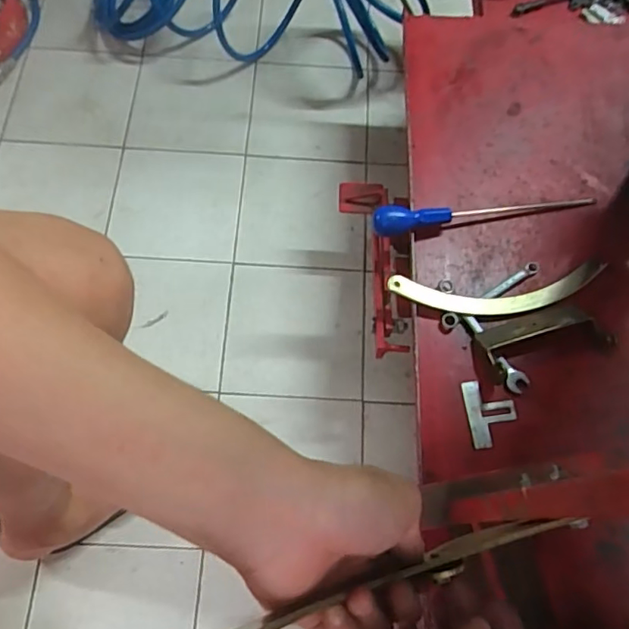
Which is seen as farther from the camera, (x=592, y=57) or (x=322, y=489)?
(x=592, y=57)

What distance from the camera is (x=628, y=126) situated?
0.694m

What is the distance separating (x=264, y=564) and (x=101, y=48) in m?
0.973

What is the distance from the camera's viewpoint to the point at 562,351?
0.594m

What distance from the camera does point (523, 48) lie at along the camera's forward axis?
0.743 metres

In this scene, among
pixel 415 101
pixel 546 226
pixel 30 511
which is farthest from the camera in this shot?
pixel 415 101

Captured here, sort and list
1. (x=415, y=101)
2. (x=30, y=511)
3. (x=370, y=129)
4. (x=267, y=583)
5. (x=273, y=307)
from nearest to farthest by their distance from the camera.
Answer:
1. (x=267, y=583)
2. (x=30, y=511)
3. (x=415, y=101)
4. (x=273, y=307)
5. (x=370, y=129)

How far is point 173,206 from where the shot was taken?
2.835ft

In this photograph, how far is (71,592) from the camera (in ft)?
2.210

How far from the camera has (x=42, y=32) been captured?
97.9 centimetres

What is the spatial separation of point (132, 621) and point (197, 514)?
546 millimetres

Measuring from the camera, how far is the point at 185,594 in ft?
2.198

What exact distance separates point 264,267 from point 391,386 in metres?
0.257

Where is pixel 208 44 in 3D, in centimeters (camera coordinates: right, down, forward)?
(-18.1, -46.4, 94.3)

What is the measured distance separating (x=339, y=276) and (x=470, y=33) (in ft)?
1.234

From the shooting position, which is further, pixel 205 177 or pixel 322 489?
pixel 205 177

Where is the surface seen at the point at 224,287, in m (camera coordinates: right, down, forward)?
(-0.133, -0.040, 0.813)

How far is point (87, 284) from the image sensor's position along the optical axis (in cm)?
30.2

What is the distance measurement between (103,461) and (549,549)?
1.602ft

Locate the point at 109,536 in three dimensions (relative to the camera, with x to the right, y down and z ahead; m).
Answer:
(-0.258, 0.279, 0.692)

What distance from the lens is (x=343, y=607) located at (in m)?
0.258

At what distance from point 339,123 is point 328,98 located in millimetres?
51

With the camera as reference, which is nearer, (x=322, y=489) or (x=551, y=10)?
(x=322, y=489)
